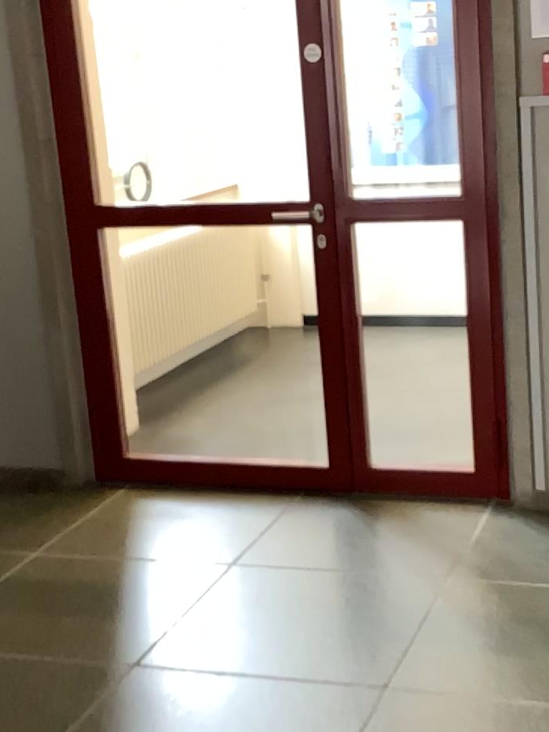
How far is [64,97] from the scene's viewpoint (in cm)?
474

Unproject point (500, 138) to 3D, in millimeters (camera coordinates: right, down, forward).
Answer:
(750, -755, 4121)

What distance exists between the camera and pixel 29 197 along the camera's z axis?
4837 millimetres

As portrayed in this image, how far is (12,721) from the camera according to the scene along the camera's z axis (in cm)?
327

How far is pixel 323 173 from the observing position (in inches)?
175

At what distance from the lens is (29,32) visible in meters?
4.66

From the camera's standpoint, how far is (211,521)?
4.56m

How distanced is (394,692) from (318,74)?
214cm

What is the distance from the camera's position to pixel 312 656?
11.4 feet

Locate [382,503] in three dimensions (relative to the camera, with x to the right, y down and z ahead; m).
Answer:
(0.39, 0.50, 4.54)

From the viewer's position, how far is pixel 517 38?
13.1 ft

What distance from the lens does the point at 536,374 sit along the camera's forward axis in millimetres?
4273

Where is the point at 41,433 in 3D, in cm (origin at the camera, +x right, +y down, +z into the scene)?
(-91, 26, 506)
